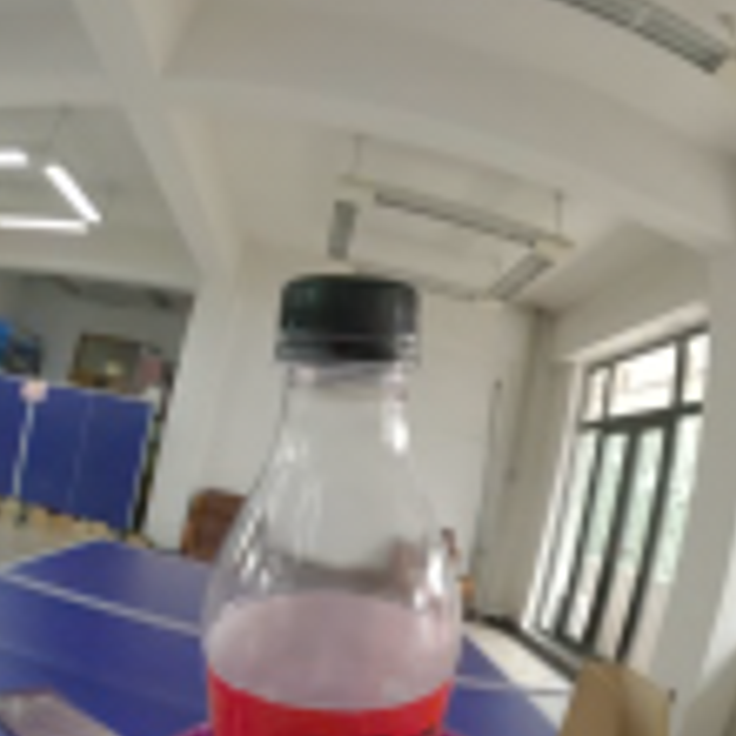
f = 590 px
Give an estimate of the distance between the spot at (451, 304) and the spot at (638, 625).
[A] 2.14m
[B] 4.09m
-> B
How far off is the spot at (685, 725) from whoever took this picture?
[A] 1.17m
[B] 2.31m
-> B
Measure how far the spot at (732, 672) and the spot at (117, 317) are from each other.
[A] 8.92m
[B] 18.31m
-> A
